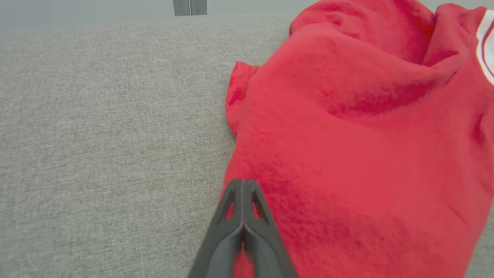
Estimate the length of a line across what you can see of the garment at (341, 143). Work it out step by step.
Real span ≈ 17.2 cm
Opposite edges: (230, 79), (484, 225)
Span in the image = sqrt((484 - 230)^2 + (225 - 79)^2) = 293 px
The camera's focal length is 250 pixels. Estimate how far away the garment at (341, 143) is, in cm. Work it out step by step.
Depth = focal length * real span / span in the image = 250 * 17.2 / 293 = 14.7 cm
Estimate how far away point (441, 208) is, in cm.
12.6
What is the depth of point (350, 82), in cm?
14.8
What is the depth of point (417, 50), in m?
0.243
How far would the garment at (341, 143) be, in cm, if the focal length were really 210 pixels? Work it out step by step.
Depth = focal length * real span / span in the image = 210 * 17.2 / 293 = 12.3 cm
